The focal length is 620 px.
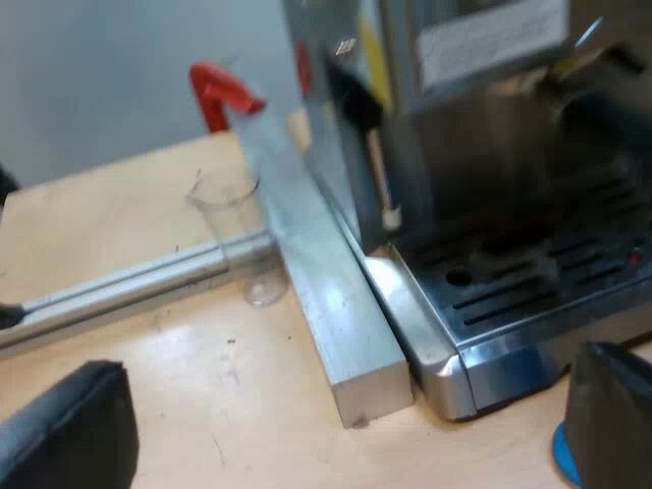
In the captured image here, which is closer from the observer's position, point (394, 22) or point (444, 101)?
point (394, 22)

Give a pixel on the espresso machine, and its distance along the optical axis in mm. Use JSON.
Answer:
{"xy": [479, 153], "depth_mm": 444}

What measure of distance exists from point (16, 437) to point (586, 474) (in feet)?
0.311

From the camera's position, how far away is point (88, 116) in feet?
3.573

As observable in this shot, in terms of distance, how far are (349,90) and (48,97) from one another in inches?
33.69

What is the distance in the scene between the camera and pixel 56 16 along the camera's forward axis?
998 millimetres

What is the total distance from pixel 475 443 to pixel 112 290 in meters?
0.320

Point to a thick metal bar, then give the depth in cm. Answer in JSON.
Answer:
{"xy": [321, 285], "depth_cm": 45.3}

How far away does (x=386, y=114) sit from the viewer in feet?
1.314

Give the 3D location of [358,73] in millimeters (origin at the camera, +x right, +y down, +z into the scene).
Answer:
(12, -96, 318)

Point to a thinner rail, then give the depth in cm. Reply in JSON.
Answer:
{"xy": [122, 290], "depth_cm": 52.4}

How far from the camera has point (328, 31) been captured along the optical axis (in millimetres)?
348

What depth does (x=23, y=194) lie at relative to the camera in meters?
0.735

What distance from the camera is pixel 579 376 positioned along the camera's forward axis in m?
0.114

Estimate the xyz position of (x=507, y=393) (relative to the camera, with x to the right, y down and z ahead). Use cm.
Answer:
(11.0, 8.5, 39.3)

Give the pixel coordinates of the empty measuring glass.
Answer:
(241, 234)

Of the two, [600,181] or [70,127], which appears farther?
[70,127]

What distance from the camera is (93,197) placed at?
0.702 metres

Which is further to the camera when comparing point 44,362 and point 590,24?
point 44,362

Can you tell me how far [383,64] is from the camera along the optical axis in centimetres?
26.9

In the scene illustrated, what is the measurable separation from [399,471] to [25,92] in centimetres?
95.3

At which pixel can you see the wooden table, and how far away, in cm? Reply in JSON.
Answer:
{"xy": [153, 204], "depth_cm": 66.8}
